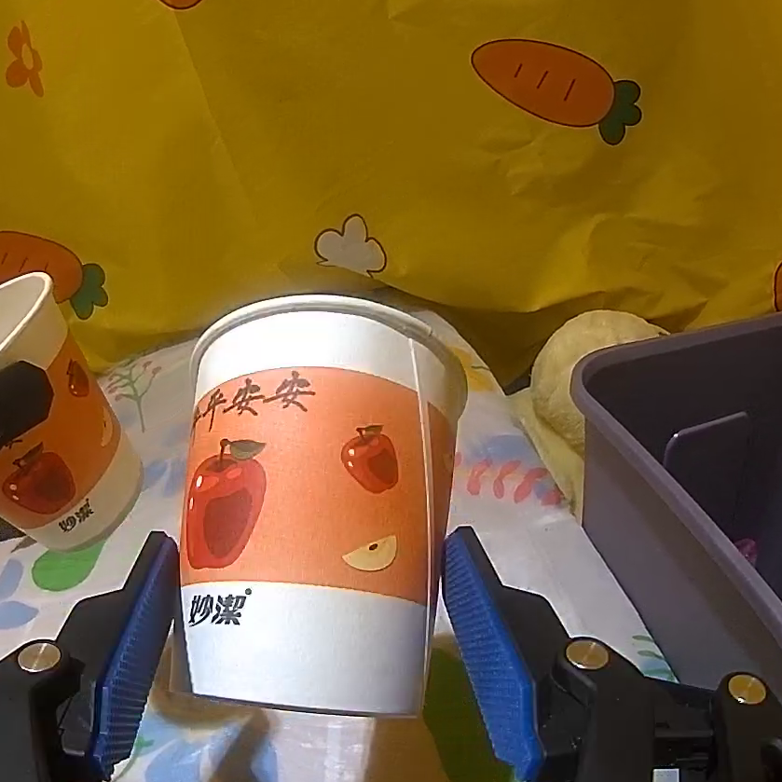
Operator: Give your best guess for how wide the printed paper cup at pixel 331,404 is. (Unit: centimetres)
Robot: 5.3
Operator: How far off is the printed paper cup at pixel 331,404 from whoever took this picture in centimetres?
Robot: 11.1
